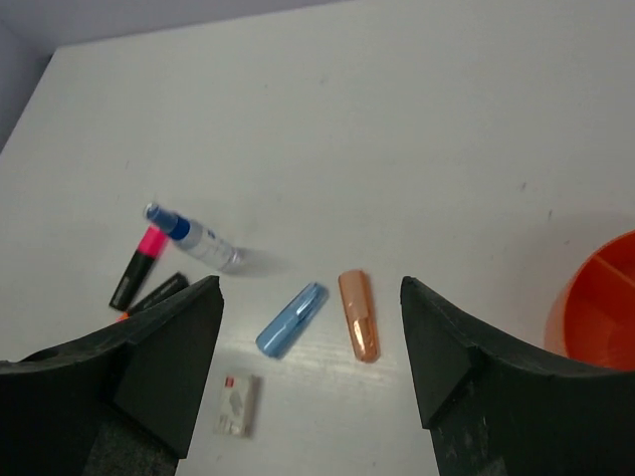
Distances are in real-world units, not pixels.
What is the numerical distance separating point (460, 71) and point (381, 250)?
229 mm

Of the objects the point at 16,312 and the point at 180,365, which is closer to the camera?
the point at 180,365

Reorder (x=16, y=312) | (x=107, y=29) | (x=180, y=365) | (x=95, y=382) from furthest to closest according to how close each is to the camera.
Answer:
(x=107, y=29) → (x=16, y=312) → (x=180, y=365) → (x=95, y=382)

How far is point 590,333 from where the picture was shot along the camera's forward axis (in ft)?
0.99

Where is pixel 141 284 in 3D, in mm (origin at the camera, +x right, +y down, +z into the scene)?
(-210, 56, 471)

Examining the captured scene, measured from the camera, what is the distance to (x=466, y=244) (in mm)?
366

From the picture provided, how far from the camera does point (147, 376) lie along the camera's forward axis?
0.09 meters

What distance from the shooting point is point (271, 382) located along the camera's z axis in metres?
0.38

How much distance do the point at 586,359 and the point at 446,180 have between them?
197 mm

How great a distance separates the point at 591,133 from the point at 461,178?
12.6 cm

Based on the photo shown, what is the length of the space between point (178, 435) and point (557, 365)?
94 millimetres

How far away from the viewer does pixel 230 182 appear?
0.49 meters

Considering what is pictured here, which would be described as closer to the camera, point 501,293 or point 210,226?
point 501,293

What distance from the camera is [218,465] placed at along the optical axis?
36.3 centimetres

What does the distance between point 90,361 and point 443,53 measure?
492mm

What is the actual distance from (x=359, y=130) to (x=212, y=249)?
0.21m

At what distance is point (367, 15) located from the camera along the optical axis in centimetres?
52.0

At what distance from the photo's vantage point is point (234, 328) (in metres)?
0.41

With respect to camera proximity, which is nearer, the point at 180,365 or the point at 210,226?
the point at 180,365

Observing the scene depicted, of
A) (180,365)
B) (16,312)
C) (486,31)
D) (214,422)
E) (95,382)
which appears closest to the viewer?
(95,382)

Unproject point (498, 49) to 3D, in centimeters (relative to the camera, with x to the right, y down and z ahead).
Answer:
(20.4, -21.2, 43.5)

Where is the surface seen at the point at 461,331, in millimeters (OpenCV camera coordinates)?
(33, 22, 91)

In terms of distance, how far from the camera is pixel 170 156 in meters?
0.54
